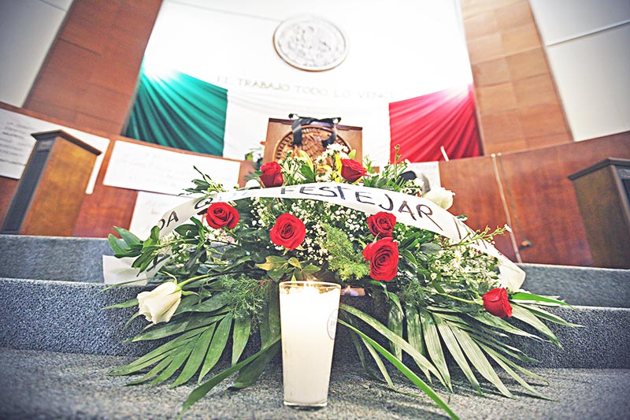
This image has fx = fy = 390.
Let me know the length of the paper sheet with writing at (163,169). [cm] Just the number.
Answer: 98.6
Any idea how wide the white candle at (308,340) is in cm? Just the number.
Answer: 7.3
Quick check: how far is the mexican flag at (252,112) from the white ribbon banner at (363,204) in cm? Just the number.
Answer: 355.7
